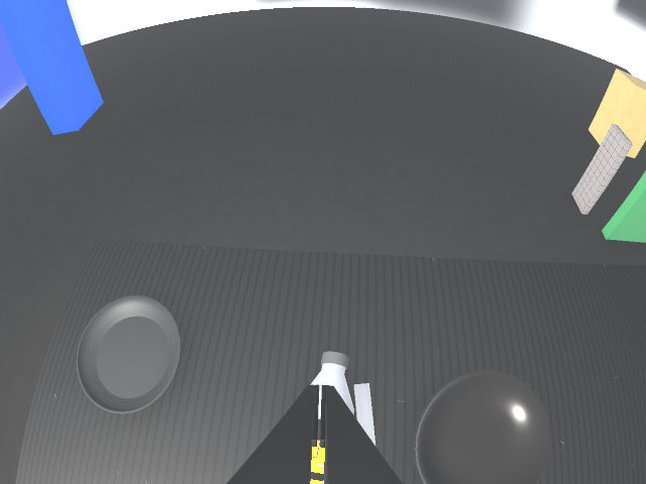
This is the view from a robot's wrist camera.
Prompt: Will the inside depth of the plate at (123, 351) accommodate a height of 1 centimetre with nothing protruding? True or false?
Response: True.

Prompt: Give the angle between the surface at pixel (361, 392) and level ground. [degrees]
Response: 0

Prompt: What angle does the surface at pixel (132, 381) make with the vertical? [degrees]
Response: 90

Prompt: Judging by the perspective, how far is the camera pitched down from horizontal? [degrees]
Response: 53

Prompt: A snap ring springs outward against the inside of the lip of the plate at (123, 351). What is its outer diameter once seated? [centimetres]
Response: 16

